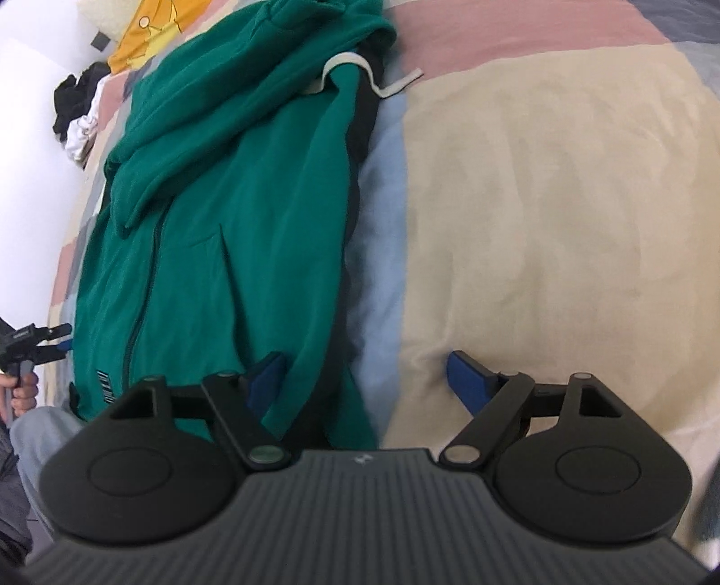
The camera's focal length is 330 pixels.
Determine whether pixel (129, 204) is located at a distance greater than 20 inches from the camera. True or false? false
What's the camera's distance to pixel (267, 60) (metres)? around 0.225 metres
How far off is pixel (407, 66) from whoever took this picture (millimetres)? around 228 millimetres
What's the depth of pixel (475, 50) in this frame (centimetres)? around 20.5 centimetres
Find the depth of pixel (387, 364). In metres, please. around 0.158 metres
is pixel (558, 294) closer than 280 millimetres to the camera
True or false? true
